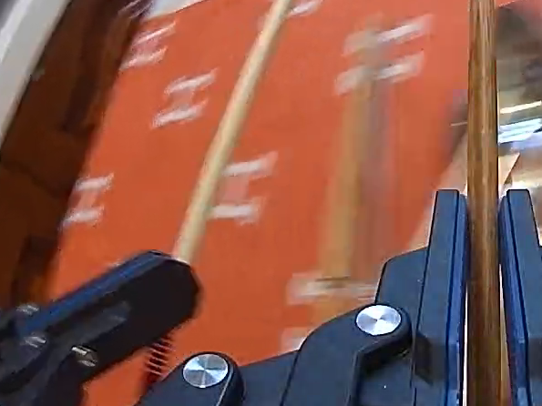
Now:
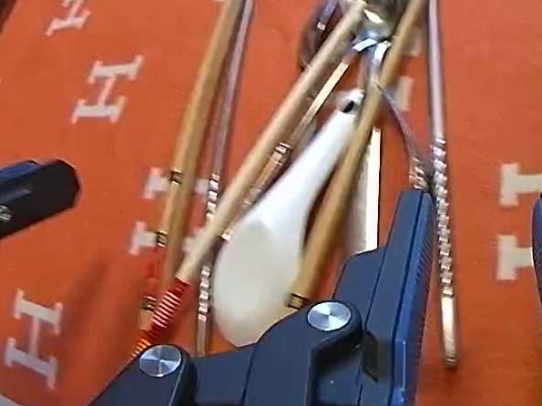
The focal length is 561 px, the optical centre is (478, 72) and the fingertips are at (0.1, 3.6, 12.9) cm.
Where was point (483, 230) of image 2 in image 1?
out of view
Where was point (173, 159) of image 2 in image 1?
[318, 262]
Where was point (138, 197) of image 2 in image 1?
[285, 303]
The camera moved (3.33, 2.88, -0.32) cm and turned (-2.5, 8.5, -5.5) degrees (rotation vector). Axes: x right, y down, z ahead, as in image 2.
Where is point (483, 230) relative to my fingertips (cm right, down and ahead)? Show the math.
Match in image 1: out of view, so can't triangulate
Estimated depth ≈ 20.3 cm
Right of the camera ≈ 0.2 cm
Down from the camera ≈ 5.9 cm
From the fingertips = (right, down, depth) - fingertips = (0.2, 5.9, 20.3) - (0.1, 3.6, 12.9) = (0.1, 2.3, 7.4) cm
Between the fingers? no
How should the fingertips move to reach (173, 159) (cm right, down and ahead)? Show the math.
Match in image 1: (318, 262)
Lens distortion: noticeable, but triangulation still works here
Without the rotation = (318, 262) rotated by (2.5, -8.5, 5.5) degrees = (209, 224)
Shift in y = 224 - 159 = 65 px
Pixels from centre = 224 - 72 = 152 px
Depth = (focal length × move down - pixels from centre × move ahead) / shift = (561 × 2.88 - 152 × (-0.32)) / 65 = (1615.68 - (-48.64)) / 65 = 1664.32 / 65 = 25.6 cm
Right of the camera ≈ -15.7 cm
Down from the camera ≈ 4.5 cm
From the fingertips = (right, down, depth) - fingertips = (-15.7, 4.5, 25.6) - (0.1, 3.6, 12.9) = (-15.8, 0.9, 12.7) cm
Between the fingers? no
